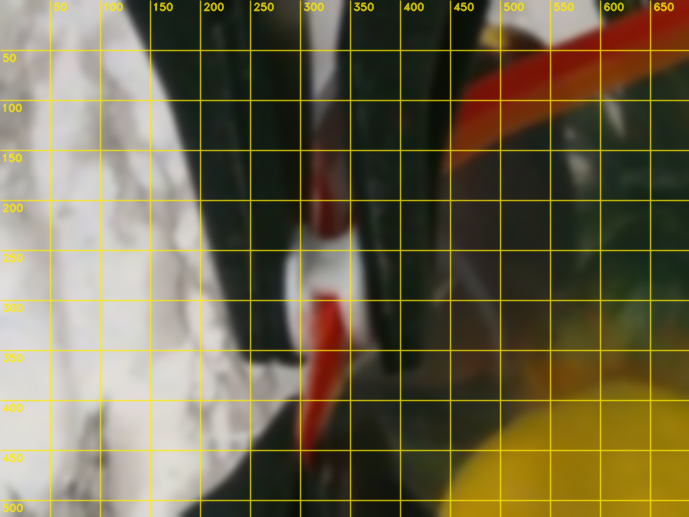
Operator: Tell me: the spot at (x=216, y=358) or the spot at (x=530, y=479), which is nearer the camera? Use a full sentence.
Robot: Looking at the spot at (x=216, y=358) and the spot at (x=530, y=479), the camera sits closer to the spot at (x=530, y=479).
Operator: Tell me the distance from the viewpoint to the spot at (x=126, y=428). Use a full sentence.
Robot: In camera coordinates, the spot at (x=126, y=428) has a depth of 44.2 cm.
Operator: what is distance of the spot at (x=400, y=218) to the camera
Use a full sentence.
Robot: In camera coordinates, the spot at (x=400, y=218) has a depth of 11.7 cm.
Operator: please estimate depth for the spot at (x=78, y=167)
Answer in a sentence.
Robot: The distance from the camera to the spot at (x=78, y=167) comes out to 51.3 cm.
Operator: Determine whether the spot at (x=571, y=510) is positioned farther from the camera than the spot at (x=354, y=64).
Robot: Yes.
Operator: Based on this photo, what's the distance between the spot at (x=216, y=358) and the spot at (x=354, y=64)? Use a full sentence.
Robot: As the crow flies, the spot at (x=216, y=358) to the spot at (x=354, y=64) is 34.1 cm.
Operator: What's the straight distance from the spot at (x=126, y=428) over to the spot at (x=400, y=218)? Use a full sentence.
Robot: The distance separating the spot at (x=126, y=428) and the spot at (x=400, y=218) is roughly 34.8 cm.
